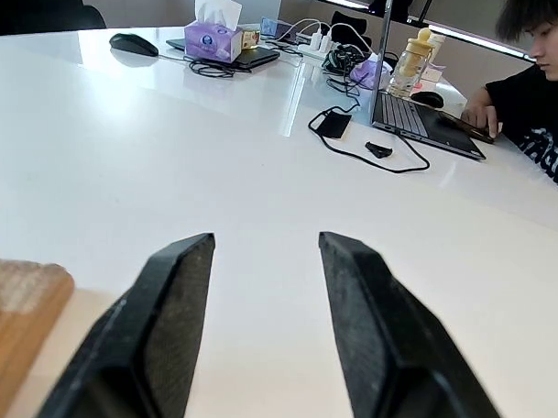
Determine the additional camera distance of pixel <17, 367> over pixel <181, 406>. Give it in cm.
6.5
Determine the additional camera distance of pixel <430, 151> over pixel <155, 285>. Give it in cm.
50.1
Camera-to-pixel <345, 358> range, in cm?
7.3
